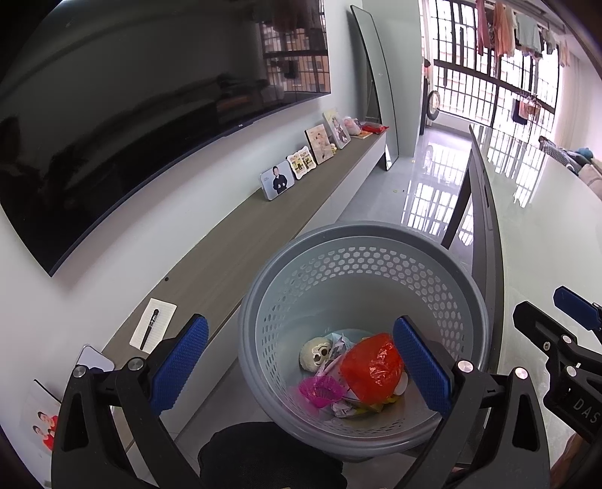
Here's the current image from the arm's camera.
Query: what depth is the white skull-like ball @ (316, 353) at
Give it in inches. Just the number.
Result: 15.1
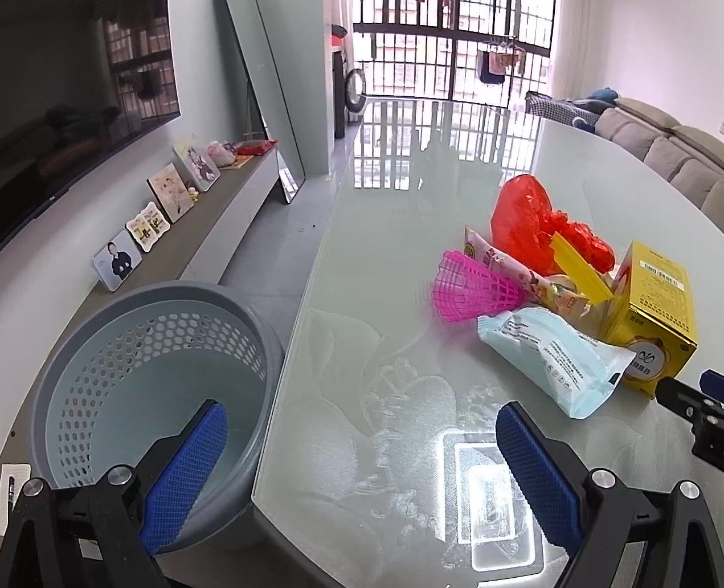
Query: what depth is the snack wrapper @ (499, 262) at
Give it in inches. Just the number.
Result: 10.6
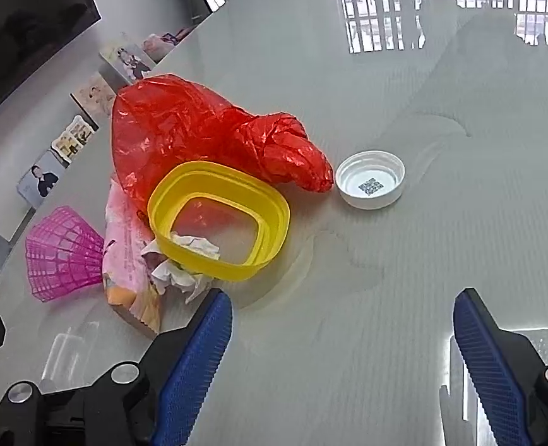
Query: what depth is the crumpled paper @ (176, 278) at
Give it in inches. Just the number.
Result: 7.5
